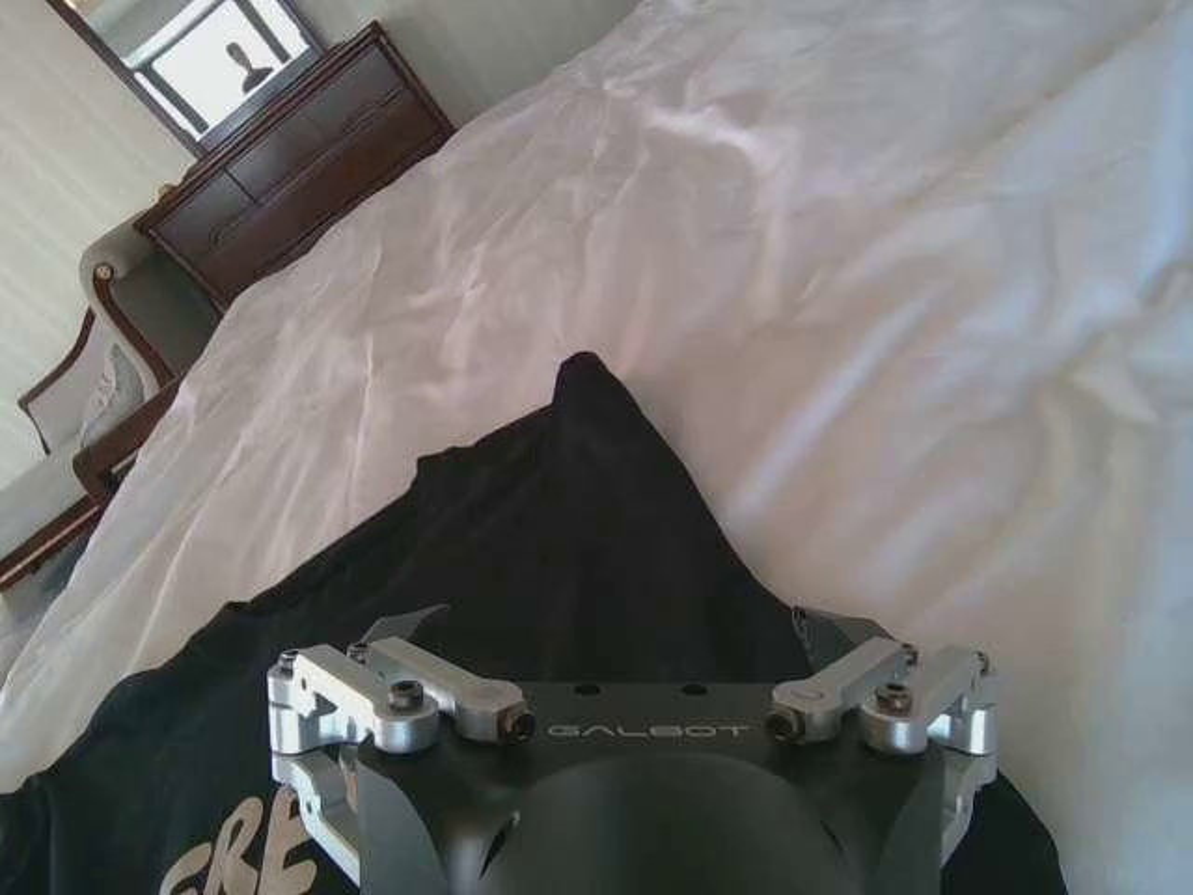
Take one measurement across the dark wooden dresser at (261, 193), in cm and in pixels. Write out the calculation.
Actual size ≈ 106.2 cm
Edges: (177, 259), (414, 76)
Apparent size = sqrt((414 - 177)^2 + (259 - 76)^2) = 299 px
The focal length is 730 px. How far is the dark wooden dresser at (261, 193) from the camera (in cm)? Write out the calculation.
Distance from the camera = focal length * actual size / apparent size = 730 * 106.2 / 299 = 259.3 cm
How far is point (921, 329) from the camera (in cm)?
31.4
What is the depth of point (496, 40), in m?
2.828
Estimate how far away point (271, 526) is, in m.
0.549
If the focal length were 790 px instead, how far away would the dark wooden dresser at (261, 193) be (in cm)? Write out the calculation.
Distance from the camera = focal length * actual size / apparent size = 790 * 106.2 / 299 = 280.6 cm
